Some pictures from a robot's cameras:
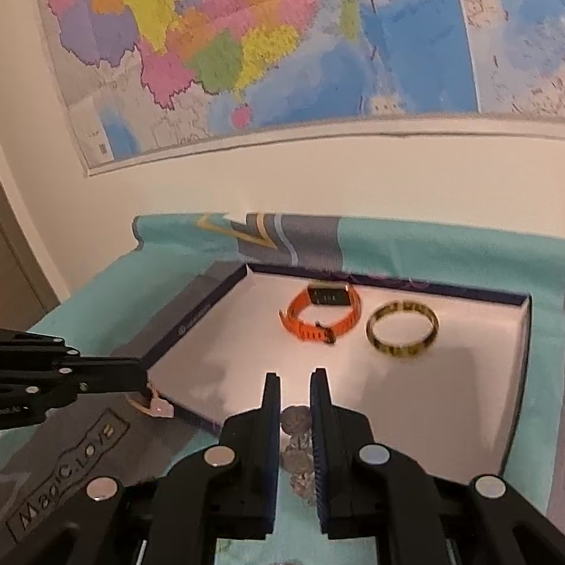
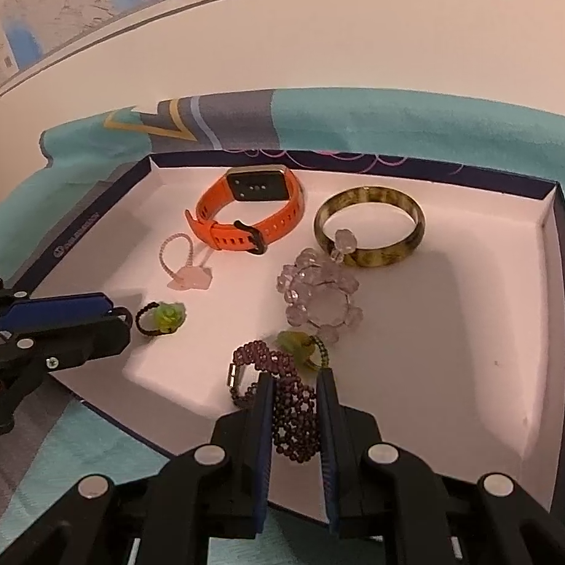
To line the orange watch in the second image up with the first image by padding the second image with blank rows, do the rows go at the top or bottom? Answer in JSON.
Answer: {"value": "top"}
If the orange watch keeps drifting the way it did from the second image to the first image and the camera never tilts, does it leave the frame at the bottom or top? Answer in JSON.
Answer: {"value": "bottom"}
